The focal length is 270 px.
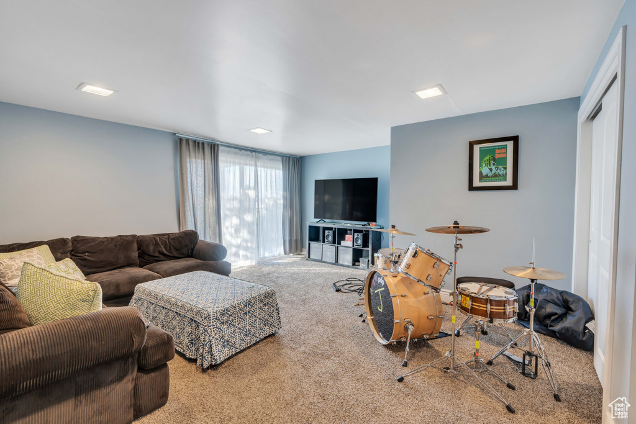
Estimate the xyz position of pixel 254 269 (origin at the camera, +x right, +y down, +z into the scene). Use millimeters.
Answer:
(-1183, 1072, 5137)

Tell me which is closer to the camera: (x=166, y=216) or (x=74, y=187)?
(x=74, y=187)

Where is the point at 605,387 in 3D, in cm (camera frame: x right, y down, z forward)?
(157, 96, 150)

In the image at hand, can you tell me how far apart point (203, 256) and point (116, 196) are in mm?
1387

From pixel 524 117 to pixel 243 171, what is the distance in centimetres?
443

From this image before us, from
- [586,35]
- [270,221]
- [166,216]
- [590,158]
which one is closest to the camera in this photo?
[586,35]

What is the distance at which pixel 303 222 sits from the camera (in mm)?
6719

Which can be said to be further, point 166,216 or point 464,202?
point 166,216

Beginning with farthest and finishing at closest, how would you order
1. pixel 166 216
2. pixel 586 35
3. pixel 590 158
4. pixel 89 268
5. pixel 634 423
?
pixel 166 216
pixel 89 268
pixel 590 158
pixel 586 35
pixel 634 423

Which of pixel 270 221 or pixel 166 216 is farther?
pixel 270 221

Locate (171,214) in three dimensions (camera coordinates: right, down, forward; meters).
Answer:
(-2.28, 0.04, 4.27)

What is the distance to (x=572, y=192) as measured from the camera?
9.20 ft

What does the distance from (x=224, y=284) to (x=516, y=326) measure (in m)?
2.91

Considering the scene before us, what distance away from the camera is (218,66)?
2.15m

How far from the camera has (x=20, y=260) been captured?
97.3 inches

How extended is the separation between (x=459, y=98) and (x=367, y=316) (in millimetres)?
2394

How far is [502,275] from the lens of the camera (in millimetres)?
3197

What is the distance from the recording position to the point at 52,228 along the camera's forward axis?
3.22 meters

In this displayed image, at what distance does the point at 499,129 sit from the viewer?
3164mm

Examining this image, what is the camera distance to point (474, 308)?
1904 mm

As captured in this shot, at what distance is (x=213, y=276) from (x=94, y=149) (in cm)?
239

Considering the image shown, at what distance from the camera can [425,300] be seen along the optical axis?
2.24m

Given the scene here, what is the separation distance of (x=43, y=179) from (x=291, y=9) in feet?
11.5
